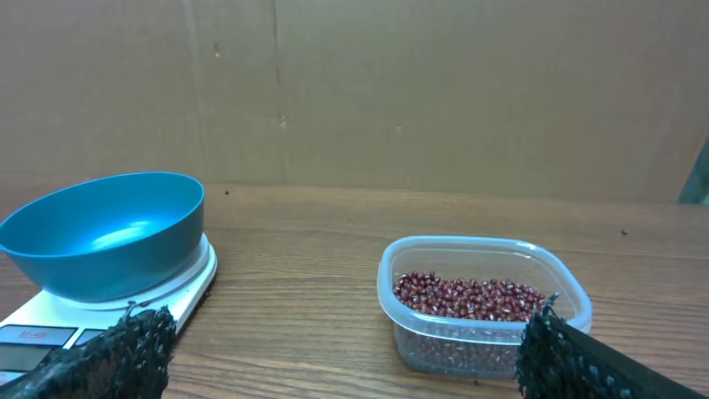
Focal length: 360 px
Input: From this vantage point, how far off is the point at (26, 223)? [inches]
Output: 13.0in.
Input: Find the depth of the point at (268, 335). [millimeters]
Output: 330mm.
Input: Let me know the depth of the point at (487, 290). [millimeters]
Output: 333mm.
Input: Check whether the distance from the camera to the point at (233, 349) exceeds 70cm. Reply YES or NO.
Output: NO.
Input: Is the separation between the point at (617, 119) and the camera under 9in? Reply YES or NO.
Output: NO.
